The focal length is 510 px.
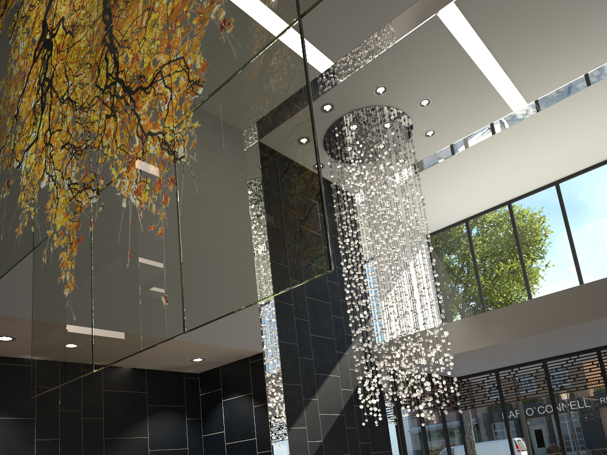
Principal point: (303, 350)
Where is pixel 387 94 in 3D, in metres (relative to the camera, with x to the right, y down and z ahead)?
(1.09, -3.32, 6.64)

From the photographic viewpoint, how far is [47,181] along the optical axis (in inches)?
74.6

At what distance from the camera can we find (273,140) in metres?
1.08

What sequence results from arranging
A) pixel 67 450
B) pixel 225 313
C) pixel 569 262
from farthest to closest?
1. pixel 569 262
2. pixel 67 450
3. pixel 225 313

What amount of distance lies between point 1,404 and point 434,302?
792 centimetres

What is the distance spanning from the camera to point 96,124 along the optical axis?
1.66m

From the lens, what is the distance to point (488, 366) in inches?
363

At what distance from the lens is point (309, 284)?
737 cm

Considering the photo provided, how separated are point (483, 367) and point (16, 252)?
8539mm

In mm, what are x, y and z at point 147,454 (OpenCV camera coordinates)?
(-1911, 1279, 6255)

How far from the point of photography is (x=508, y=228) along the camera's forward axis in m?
9.79

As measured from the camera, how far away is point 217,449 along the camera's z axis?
6696 millimetres

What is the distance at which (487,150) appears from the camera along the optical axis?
8.12 metres

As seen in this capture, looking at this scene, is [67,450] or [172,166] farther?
[67,450]

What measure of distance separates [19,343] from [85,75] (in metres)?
3.86

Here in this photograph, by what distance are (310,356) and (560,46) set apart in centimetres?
487

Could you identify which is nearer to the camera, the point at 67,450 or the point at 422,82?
the point at 67,450

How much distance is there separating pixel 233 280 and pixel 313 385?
5.84 metres

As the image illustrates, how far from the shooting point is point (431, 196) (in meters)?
9.35

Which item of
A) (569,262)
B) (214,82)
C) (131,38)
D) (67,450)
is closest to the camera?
(214,82)

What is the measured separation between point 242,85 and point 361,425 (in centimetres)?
666

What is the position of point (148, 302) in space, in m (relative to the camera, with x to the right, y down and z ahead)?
(-0.41, -0.13, 1.34)

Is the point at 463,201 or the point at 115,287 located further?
the point at 463,201
